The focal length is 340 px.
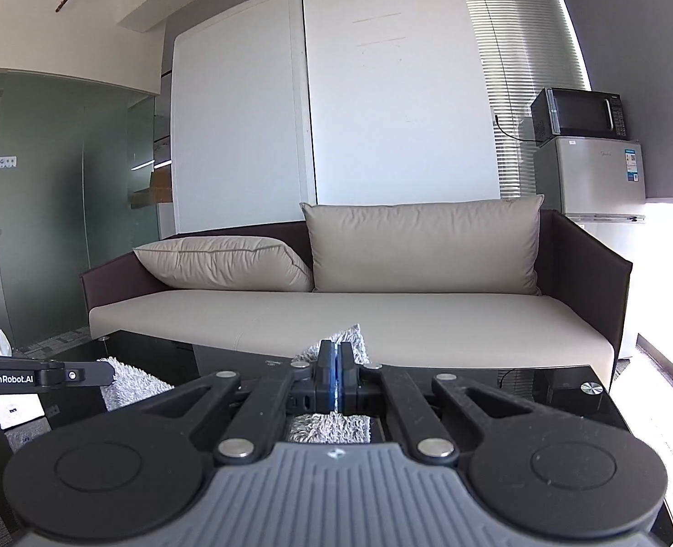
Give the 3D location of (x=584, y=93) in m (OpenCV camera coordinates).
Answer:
(1.151, -0.831, 1.078)

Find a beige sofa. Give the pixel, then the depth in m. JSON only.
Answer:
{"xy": [385, 319], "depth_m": 0.955}

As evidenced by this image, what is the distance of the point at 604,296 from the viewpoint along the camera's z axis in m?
0.661

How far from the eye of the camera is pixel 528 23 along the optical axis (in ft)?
4.605

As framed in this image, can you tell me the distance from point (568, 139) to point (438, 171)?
62.9cm

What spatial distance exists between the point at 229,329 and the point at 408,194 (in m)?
1.013

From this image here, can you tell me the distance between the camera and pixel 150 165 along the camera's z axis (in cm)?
332.4

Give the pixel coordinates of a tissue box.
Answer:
(0, 347)

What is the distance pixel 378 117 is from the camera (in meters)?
1.506

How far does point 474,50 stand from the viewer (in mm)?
1249

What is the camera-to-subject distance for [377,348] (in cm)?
76.2

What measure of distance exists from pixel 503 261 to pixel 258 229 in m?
1.154

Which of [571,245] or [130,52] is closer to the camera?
[571,245]

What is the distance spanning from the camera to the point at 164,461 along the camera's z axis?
0.050m

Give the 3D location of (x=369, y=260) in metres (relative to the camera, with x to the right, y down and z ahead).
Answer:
(0.128, -0.051, 1.289)

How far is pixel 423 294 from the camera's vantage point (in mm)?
1166

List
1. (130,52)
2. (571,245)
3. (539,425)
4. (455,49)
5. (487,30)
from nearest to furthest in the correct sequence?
(539,425) < (571,245) < (455,49) < (487,30) < (130,52)

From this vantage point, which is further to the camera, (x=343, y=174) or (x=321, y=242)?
(x=343, y=174)

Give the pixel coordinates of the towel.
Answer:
(328, 426)

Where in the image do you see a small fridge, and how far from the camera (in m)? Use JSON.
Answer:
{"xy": [594, 178], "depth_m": 1.060}

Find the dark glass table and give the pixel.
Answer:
(567, 392)

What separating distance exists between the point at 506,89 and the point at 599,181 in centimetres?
86.8
